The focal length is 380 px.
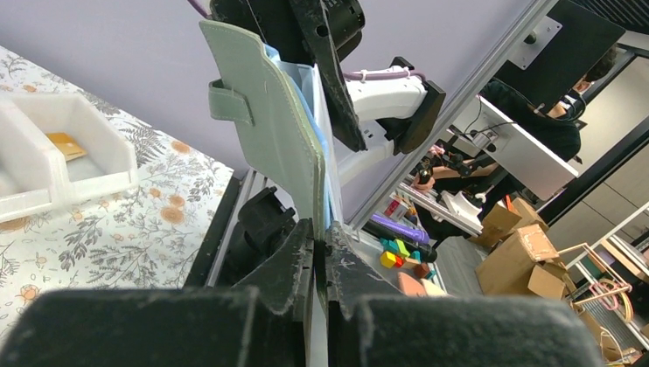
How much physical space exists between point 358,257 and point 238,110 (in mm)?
103

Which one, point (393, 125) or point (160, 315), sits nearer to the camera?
point (160, 315)

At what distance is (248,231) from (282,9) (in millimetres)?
380

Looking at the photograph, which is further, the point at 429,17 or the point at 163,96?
the point at 163,96

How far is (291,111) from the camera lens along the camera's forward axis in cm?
13.8

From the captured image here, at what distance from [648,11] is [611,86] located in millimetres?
822

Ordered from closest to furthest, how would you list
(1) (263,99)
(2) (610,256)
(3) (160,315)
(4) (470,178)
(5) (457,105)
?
(3) (160,315), (1) (263,99), (5) (457,105), (4) (470,178), (2) (610,256)

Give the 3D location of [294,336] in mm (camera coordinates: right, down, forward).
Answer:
(-4, 23, 56)

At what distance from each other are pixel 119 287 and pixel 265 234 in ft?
0.652

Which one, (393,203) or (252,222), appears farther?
(393,203)

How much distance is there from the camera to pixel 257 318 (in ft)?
0.130

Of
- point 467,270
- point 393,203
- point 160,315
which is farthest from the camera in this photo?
point 467,270

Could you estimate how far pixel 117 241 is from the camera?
534 mm

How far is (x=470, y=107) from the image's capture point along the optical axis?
1032mm

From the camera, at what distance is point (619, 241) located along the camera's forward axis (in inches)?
144.78

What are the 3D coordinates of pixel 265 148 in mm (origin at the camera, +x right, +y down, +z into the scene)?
(-26, -15, 167)

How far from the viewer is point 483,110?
1.012m

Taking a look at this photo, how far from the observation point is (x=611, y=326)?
3.248 m

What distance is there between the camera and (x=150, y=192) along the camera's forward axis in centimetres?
64.5

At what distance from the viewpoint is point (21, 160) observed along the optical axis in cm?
49.3

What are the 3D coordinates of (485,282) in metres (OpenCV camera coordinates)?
(1.380, 0.849, 3.211)

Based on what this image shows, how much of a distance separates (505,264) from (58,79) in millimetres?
3252

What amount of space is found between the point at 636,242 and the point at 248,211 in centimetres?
443.1
